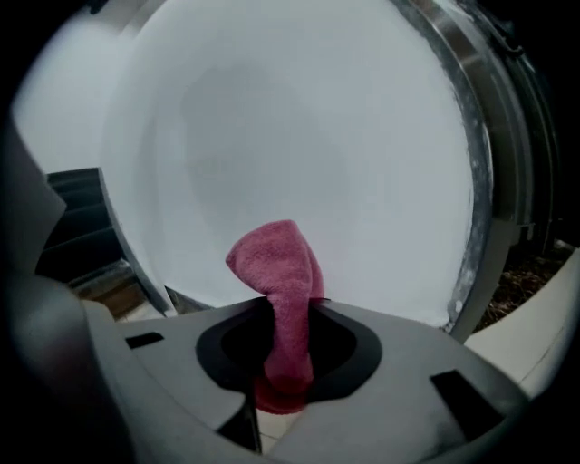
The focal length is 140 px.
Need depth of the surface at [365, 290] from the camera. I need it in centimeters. 15.7 cm
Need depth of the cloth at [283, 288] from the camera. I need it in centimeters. 8.5 cm
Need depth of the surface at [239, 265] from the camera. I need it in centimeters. 9.5 cm
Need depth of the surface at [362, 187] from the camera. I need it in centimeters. 13.3 cm
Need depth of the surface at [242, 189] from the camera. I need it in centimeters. 16.7 cm
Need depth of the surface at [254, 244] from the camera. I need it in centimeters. 9.7 cm
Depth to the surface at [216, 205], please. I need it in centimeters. 18.3 cm
